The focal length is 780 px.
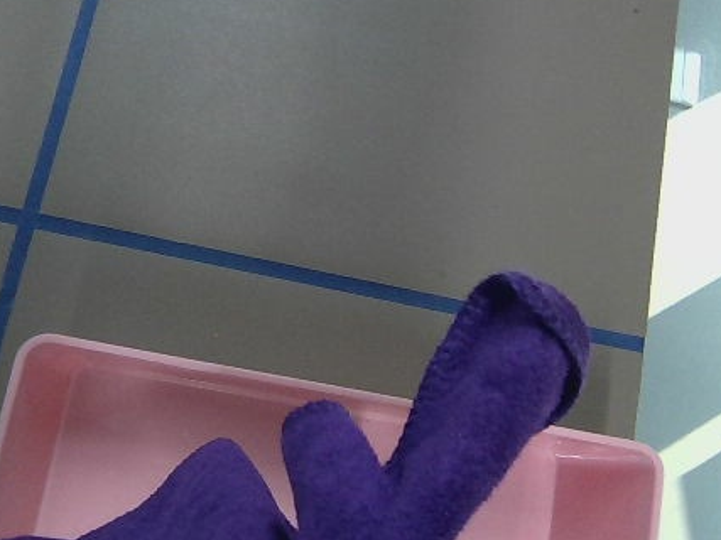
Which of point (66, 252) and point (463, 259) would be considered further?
point (463, 259)

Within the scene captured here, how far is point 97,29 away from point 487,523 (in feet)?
1.298

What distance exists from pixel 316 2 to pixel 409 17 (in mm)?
64

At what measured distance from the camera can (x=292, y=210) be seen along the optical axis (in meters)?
0.496

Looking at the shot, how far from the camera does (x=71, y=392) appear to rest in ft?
1.478

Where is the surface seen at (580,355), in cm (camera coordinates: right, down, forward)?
(5.3, 2.1, 19.5)

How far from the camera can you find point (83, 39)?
48.9 cm

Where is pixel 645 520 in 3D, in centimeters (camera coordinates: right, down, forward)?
(14.5, 12.8, 41.3)

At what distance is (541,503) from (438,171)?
21.8 centimetres

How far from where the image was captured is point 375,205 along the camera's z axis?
1.662 feet

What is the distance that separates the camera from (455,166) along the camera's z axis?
0.520 m

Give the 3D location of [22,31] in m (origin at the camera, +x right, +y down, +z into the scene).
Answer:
(-0.216, -0.153, 0.482)

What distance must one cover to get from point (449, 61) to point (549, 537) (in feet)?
1.025

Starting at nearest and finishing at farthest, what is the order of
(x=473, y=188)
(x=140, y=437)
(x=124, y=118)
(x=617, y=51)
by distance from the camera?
(x=140, y=437), (x=124, y=118), (x=473, y=188), (x=617, y=51)

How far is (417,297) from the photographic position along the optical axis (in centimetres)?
50.2

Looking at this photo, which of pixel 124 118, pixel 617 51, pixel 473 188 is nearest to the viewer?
pixel 124 118

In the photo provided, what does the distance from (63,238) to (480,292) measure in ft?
1.122

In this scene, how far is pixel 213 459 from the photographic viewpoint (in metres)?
0.246

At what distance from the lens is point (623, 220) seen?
53.4cm

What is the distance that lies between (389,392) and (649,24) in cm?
32.1

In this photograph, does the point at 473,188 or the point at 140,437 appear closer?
the point at 140,437

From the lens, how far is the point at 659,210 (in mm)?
540
